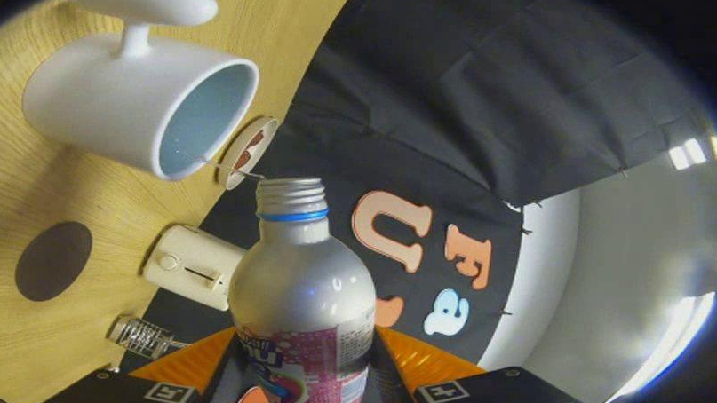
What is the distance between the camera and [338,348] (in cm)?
10.1

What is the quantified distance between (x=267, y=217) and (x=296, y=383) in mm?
83

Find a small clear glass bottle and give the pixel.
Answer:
(145, 335)

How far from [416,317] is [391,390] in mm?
899

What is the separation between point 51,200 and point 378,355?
230mm

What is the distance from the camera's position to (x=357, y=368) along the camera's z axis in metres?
0.112

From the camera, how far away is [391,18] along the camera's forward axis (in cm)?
68.3

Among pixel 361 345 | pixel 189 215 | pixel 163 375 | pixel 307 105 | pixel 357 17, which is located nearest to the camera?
pixel 163 375

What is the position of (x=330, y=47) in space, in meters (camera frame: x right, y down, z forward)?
(-0.063, -0.578, 0.822)

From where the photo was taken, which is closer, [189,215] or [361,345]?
[361,345]

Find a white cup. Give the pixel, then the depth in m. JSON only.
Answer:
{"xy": [115, 97], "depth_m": 0.073}

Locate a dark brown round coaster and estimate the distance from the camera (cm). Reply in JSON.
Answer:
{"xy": [53, 260], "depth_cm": 13.0}

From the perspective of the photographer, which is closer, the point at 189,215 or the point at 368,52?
the point at 189,215

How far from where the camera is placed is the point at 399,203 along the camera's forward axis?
100.9 centimetres

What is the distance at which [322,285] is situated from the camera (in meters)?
0.099

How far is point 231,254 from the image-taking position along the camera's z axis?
1.482 feet

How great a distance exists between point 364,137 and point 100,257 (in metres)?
0.924

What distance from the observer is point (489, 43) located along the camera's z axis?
0.653 meters

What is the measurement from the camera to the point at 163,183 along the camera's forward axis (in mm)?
305

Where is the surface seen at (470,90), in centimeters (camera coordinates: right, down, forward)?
(38.7, -42.1, 85.3)

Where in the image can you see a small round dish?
[246,151]
